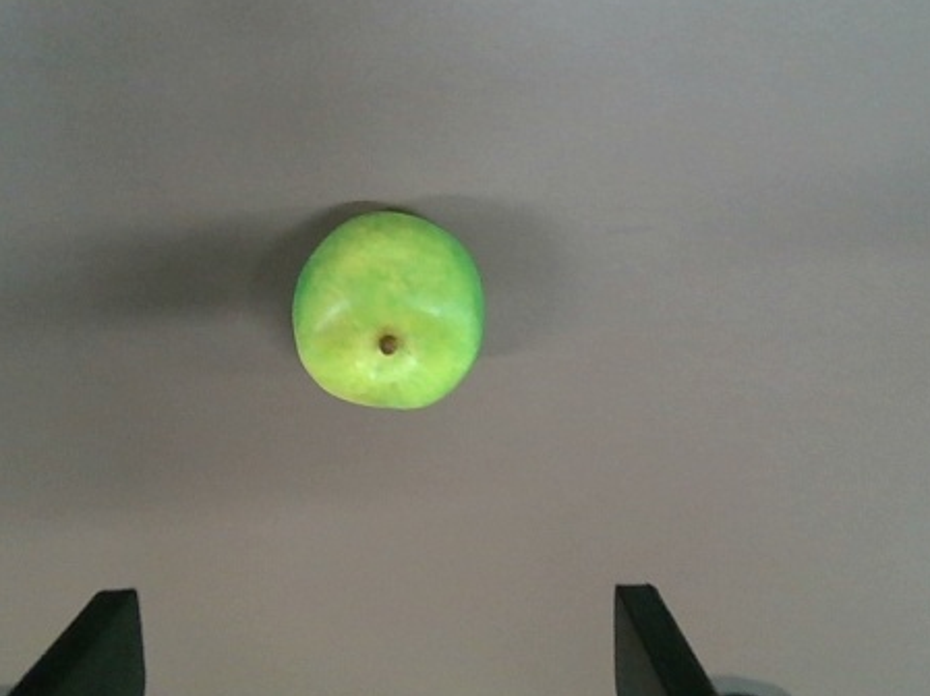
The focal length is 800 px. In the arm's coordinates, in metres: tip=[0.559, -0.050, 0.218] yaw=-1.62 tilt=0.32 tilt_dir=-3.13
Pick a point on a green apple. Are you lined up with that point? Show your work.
Green apple: at (388, 297)
Spot straight below the gripper: (390, 286)
Offset right in the picture ≈ -0.001 m
Offset up in the picture ≈ -0.004 m
Picture right, in the arm's axes = (cos(yaw), sin(yaw)) = (cos(-1.62), sin(-1.62)) = (-0.049, -0.999)
Picture up, in the arm's axes = (-sin(yaw), cos(yaw)) = (0.999, -0.049)
Move = offset right × picture right + offset up × picture up = -0.001 × (-0.049, -0.999) + (-0.004) × (0.999, -0.049) = (-0.004, 0.001) m
New position = tip + move = (0.559, -0.050) + (-0.004, 0.001) = (0.555, -0.049) m
Distance to move = √((-0.004)² + 0.001²) = 0.004 m
Lined up (within 0.02 m)? 0.004 < 0.02, so yes
